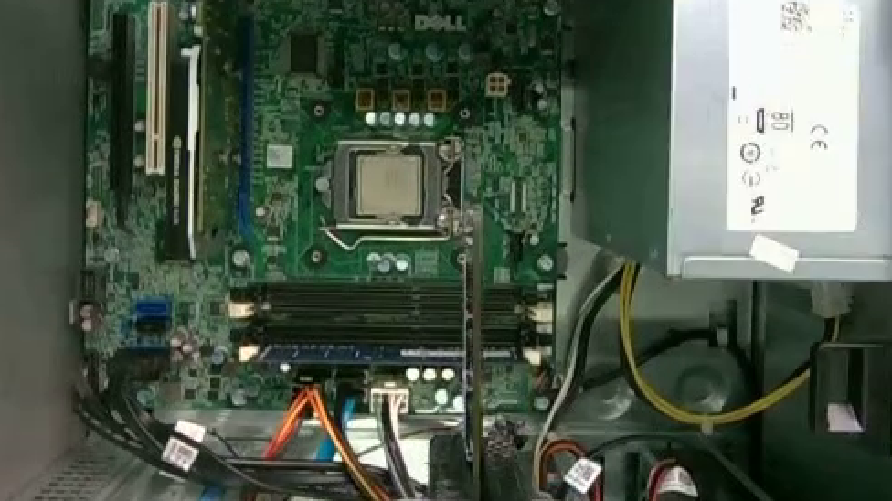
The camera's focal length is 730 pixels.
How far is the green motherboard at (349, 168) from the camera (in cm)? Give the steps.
Real span ≈ 24.0 cm
Opposite edges: (89, 161), (559, 175)
Span in the image = √((559 − 89)² + (175 − 161)²) = 470 px
Depth = focal length × real span ÷ span in the image = 730 × 24.0 ÷ 470 = 37.3 cm
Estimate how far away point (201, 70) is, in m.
0.30
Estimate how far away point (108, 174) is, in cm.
36.4
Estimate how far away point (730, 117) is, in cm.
23.3
